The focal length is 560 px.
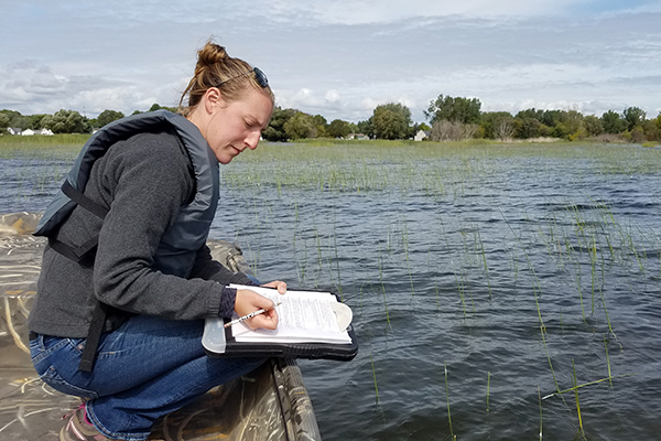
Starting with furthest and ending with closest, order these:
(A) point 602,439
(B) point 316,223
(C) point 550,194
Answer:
1. (C) point 550,194
2. (B) point 316,223
3. (A) point 602,439

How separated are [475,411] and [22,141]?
41.7 metres

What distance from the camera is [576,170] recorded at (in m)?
21.5

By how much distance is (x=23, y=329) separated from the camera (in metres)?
3.23

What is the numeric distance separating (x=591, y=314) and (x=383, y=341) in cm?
215

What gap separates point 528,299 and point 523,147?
45912 mm

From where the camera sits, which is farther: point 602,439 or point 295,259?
point 295,259

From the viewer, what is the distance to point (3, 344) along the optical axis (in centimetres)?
321

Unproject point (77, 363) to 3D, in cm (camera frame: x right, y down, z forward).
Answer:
(-100, 57, 223)

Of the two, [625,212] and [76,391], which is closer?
[76,391]

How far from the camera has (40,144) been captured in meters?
35.0

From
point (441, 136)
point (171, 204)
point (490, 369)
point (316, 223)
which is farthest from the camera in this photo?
point (441, 136)

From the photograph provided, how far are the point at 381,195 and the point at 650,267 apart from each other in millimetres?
7630

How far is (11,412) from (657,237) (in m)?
9.05

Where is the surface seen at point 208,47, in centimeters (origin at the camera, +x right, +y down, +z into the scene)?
(-53, -75, 244)

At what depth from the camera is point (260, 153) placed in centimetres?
3030

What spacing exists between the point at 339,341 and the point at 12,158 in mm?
26765

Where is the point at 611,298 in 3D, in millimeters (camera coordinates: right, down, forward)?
(2986, 824, 5953)

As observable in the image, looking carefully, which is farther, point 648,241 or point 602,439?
point 648,241

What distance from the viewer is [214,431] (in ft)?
8.75

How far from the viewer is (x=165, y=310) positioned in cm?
206

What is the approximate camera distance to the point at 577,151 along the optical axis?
1483 inches

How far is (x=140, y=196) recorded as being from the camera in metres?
1.96
